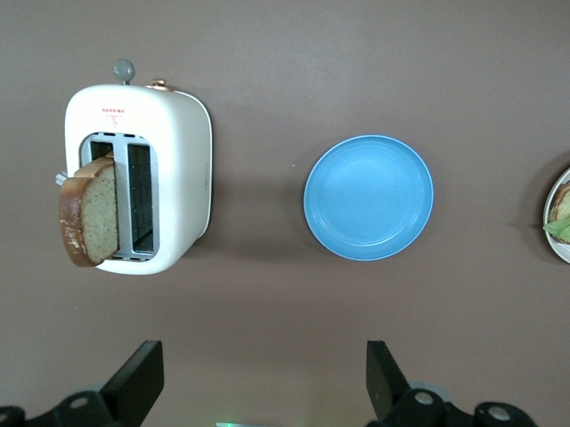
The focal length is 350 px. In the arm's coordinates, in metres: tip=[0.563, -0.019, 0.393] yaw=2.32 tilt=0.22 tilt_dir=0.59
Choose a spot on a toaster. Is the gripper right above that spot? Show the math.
Toaster: pixel (179, 178)
Where the gripper would land: (289, 180)
Error right in the picture ≈ -0.123 m
Error up in the picture ≈ 0.035 m
Picture right, in the arm's axes = (cos(yaw), sin(yaw)) = (cos(2.32), sin(2.32)) = (-0.681, 0.732)
Picture up, in the arm's axes = (-sin(yaw), cos(yaw)) = (-0.732, -0.681)
Move = error right * picture right + error up * picture up = -0.123 * (-0.681, 0.732) + 0.035 * (-0.732, -0.681) = (0.058, -0.114) m
Target = tip + move = (0.563, -0.019) + (0.058, -0.114) = (0.621, -0.133) m
Distance to move = sqrt(0.058^2 + (-0.114)^2) = 0.128 m
Lined up (within 0.02 m)? 0.128 >= 0.02, so no
